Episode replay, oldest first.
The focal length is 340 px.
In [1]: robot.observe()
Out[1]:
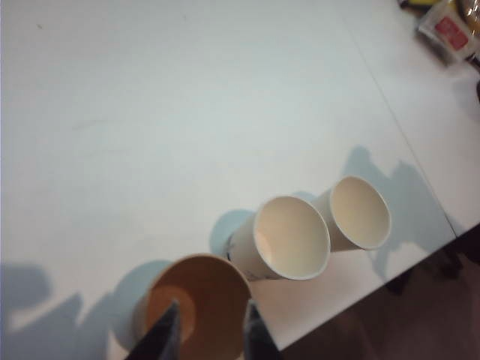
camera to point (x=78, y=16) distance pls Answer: 14.2 in.
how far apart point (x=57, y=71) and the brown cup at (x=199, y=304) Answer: 10.1 in.
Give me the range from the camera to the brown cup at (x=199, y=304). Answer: 11.7 in.
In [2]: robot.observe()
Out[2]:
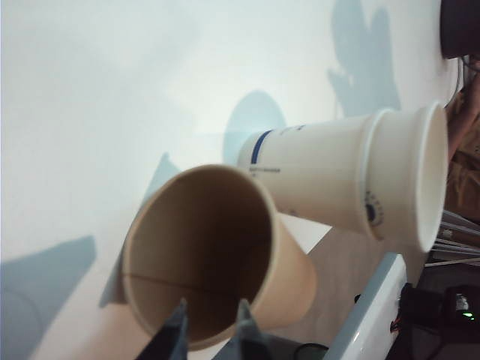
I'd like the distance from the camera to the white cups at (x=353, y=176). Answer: 6.5 in.
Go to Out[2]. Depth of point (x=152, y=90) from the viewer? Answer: 6.6 in.
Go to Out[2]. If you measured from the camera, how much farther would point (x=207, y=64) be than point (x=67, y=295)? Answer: 2.0 in.
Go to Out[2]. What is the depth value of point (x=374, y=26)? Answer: 15.7 in.
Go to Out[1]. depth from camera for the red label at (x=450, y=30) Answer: 26.4 in.
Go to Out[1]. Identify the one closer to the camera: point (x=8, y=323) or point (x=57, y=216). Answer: Point (x=8, y=323).
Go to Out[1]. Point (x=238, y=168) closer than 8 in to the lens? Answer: Nope.
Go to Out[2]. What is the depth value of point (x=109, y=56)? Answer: 5.8 in.
